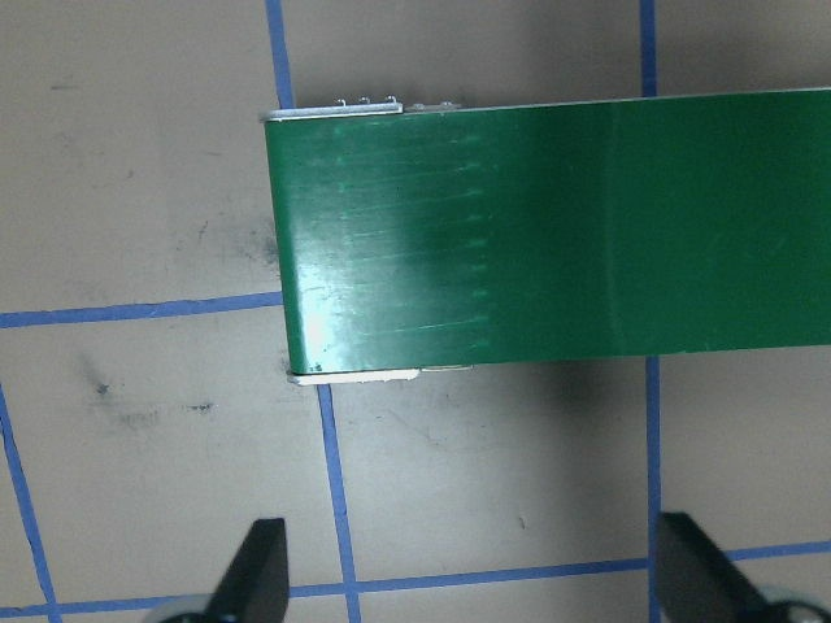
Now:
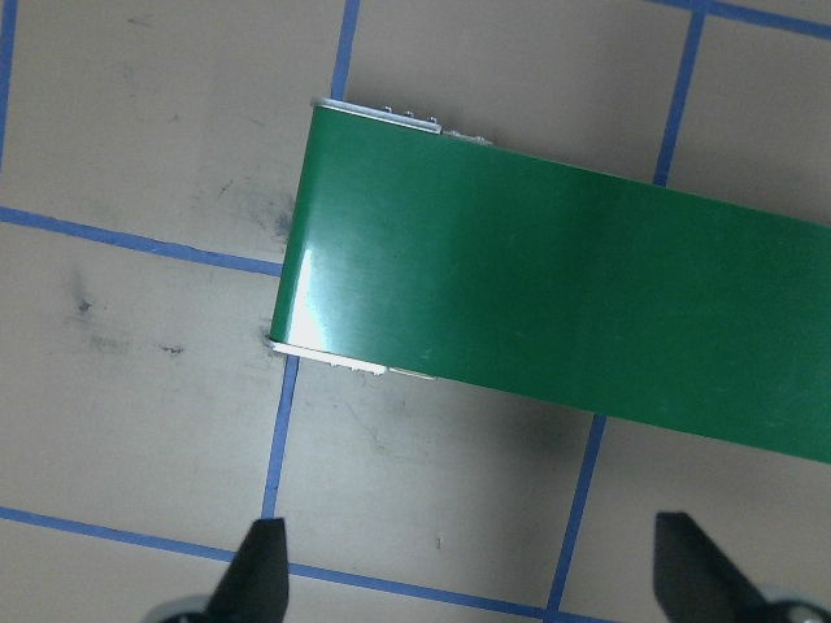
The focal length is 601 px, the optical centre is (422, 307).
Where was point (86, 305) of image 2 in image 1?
[103, 387]
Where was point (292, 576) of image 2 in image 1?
[386, 593]
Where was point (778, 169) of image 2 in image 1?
[774, 38]
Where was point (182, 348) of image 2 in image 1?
[210, 402]
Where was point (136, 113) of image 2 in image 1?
[91, 181]
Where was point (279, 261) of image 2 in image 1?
[279, 289]
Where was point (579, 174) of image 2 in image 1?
[562, 110]
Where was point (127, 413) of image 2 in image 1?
[177, 480]
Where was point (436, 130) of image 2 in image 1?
[398, 109]
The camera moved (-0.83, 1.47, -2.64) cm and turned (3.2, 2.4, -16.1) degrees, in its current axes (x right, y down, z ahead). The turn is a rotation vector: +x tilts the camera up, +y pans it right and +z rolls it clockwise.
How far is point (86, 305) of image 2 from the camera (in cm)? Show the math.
Match in image 1: (103, 387)
Lens distortion: small
Corrected for the turn = (103, 387) rotated by (-3.2, -2.4, 16.1) degrees = (54, 325)
Disparity in x = 54 − 86 = -32 px
Pixels from centre = 54 − 422 = -368 px
Depth = (focal length × move right − pixels from centre × move ahead) ÷ disparity = (601 × (-0.83) − (-368) × (-2.64)) ÷ (-32) = (-498.83 − 971.52) ÷ (-32) = -1470.35 ÷ (-32) = 45.9 cm
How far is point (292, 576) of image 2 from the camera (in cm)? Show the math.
Match in image 1: (386, 593)
Lens distortion: small
Corrected for the turn = (386, 593) rotated by (-3.2, -2.4, 16.1) degrees = (274, 611)
Disparity in y = 611 − 576 = 35 px
Pixels from centre = 611 − 307 = 304 px
Depth = (focal length × move down − pixels from centre × move ahead) ÷ disparity = (601 × 1.47 − 304 × (-2.64)) ÷ 35 = (883.47 − (-802.56)) ÷ 35 = 1686.03 ÷ 35 = 48.2 cm
